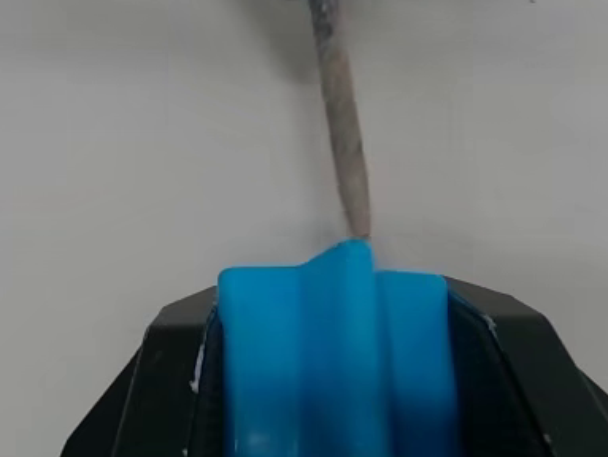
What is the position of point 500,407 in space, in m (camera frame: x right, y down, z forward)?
(0.022, 0.020, 0.069)

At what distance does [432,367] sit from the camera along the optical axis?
0.265 feet

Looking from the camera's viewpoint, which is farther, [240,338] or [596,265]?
[596,265]

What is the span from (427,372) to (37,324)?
0.204 feet

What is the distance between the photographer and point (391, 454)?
2.86 inches

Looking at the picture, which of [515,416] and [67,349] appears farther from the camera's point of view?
[67,349]

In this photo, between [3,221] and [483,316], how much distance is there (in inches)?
3.16

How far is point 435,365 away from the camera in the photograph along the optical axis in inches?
3.19

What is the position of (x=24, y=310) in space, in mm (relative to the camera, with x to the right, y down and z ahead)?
(-46, 13, 99)

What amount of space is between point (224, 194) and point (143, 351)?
45mm

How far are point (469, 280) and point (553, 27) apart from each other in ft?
0.220

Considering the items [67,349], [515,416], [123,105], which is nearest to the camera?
[515,416]

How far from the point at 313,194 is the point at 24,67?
0.204 feet

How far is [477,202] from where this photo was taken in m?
0.116

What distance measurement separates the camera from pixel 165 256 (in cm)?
10.6

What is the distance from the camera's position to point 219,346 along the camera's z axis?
0.080 meters

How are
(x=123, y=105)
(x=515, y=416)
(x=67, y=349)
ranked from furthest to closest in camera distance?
(x=123, y=105)
(x=67, y=349)
(x=515, y=416)

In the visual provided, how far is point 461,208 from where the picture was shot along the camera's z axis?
0.115m

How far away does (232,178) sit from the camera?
11.4 centimetres

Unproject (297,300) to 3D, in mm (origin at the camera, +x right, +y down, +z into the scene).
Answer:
(-1, 10, 83)

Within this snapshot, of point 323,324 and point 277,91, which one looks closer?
point 323,324

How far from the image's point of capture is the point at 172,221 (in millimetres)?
109

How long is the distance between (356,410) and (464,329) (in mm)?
18
